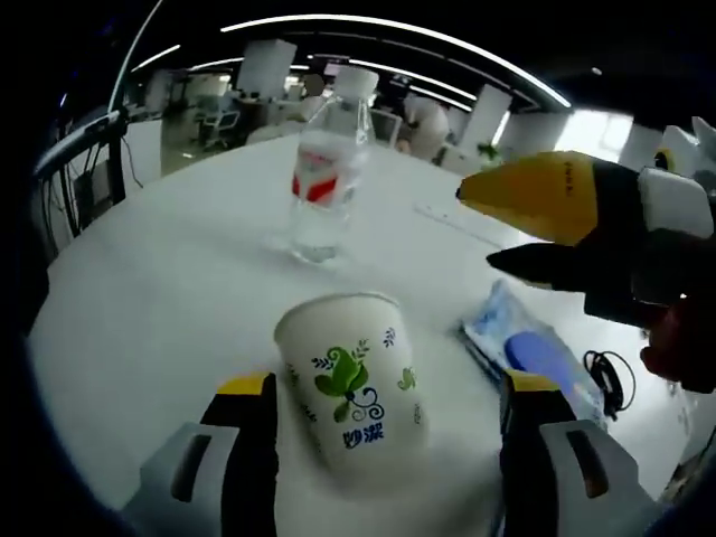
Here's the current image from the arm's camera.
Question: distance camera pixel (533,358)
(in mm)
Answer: Close to 191 millimeters.

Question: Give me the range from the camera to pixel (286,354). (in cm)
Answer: Around 10.3 centimeters.

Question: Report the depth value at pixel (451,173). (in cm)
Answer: It's 86.4 centimeters away.

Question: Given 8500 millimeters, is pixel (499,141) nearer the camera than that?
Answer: yes

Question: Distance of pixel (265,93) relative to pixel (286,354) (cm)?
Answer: approx 572.0 centimeters

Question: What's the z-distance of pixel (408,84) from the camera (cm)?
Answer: Its depth is about 241.5 centimeters.

